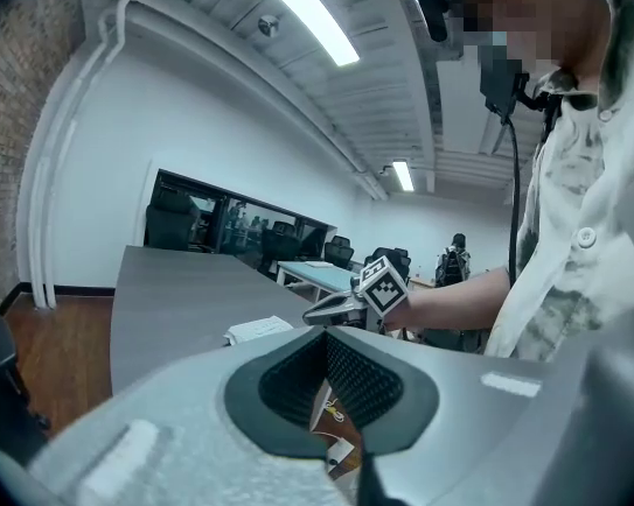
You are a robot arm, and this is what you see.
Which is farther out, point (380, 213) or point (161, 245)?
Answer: point (380, 213)
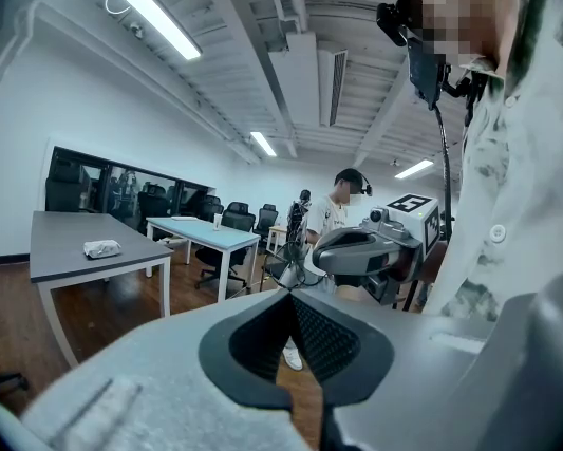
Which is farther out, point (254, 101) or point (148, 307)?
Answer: point (254, 101)
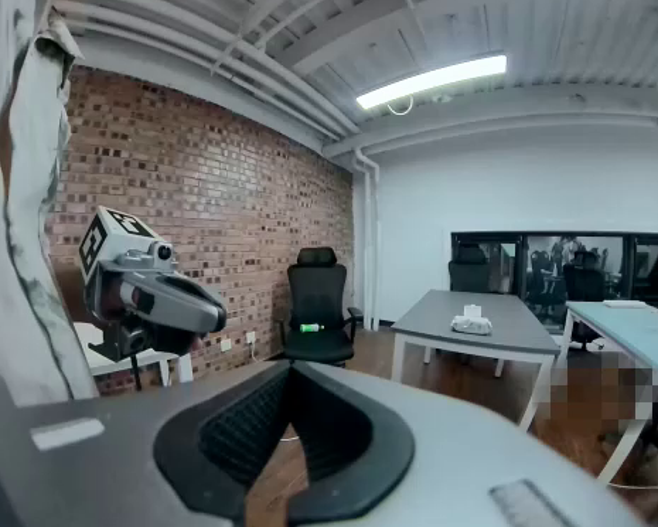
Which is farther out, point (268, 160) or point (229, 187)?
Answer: point (268, 160)
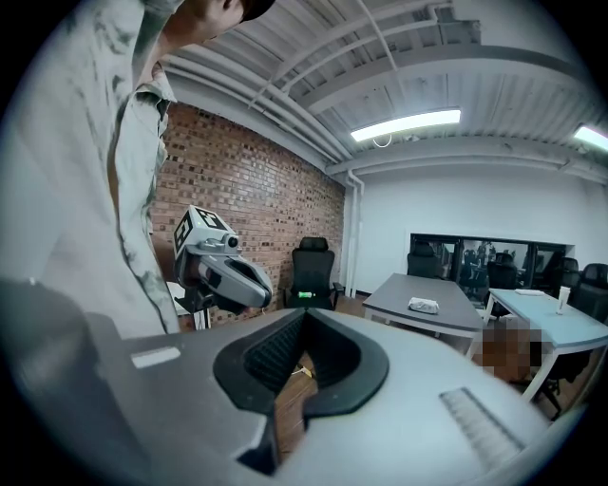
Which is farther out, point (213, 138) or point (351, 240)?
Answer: point (351, 240)
